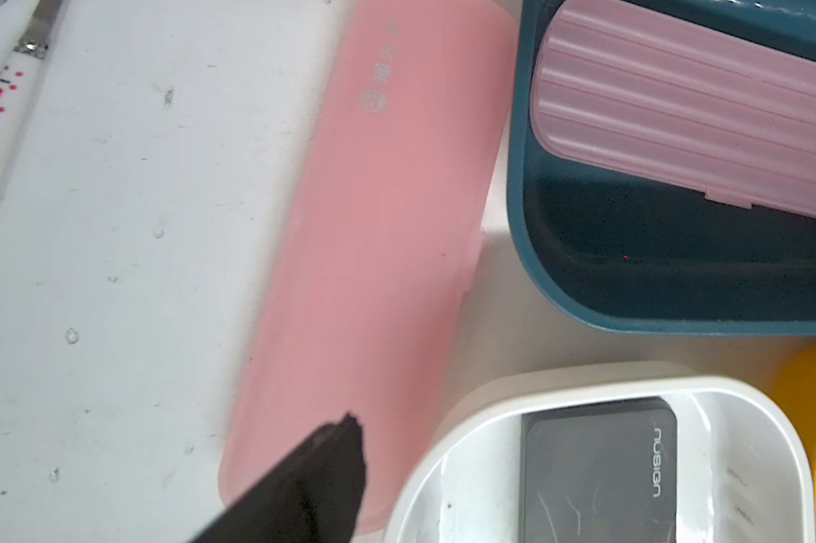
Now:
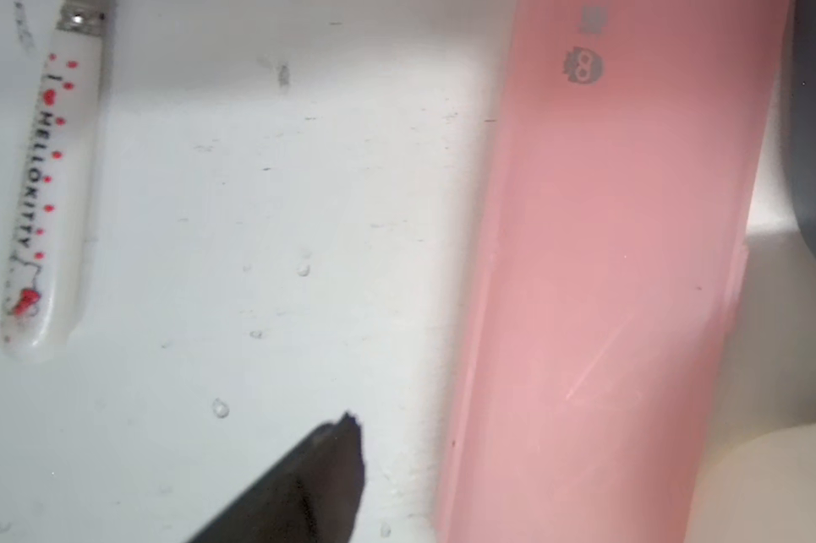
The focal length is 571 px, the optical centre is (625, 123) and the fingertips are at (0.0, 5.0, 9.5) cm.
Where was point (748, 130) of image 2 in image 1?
[485, 154]
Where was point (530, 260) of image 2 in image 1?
[323, 228]
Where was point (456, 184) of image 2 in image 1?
[282, 180]
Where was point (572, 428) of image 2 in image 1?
[342, 354]
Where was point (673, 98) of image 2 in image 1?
[433, 127]
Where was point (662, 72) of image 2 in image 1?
[427, 109]
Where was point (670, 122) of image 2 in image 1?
[429, 141]
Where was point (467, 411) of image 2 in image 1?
[263, 338]
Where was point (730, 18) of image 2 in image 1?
[475, 80]
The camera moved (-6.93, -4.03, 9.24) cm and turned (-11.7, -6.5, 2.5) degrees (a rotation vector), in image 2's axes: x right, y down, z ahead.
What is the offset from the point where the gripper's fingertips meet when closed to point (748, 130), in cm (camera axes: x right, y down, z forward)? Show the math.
Match in image 1: (485, 154)
Lens distortion: small
Without the rotation = (485, 154) rotated by (11.7, 6.5, -2.5) degrees = (550, 42)
Disparity in x = 550 − 748 = -198 px
Pixels from centre = 550 − 625 = -75 px
Depth = (focal length × move right − pixels from centre × move ahead) ÷ disparity = (571 × (-6.93) − (-75) × 9.24) ÷ (-198) = (-3957.03 − (-693)) ÷ (-198) = -3264.03 ÷ (-198) = 16.5 cm
Right of the camera = (x − centre x) × depth ÷ focal length = (748 − 625) × 16.5 ÷ 571 = 3.6 cm
Down from the camera = (y − centre y) × depth ÷ focal length = (130 − 123) × 16.5 ÷ 571 = 0.2 cm
Offset = (right, down, depth) − fingertips = (3.6, 0.2, 16.5) − (0.0, 5.0, 9.5) = (3.6, -4.8, 7.0) cm
If I closed now, would that point be between the fingertips? no
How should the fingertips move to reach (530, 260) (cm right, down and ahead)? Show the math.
Match in image 1: (323, 228)
Lens distortion: small
Without the rotation = (323, 228) rotated by (11.7, 6.5, -2.5) degrees = (408, 119)
Disparity in y = 119 − 260 = -141 px
Pixels from centre = 119 − 123 = -4 px
Depth = (focal length × move down − pixels from centre × move ahead) ÷ disparity = (571 × (-4.03) − (-4) × 9.24) ÷ (-141) = (-2301.13 − (-36.96)) ÷ (-141) = -2264.17 ÷ (-141) = 16.1 cm
Right of the camera ≈ -2.7 cm
Down from the camera ≈ 3.6 cm
Offset = (right, down, depth) − fingertips = (-2.7, 3.6, 16.1) − (0.0, 5.0, 9.5) = (-2.7, -1.4, 6.6) cm
If I closed now, would that point be between the fingertips? no
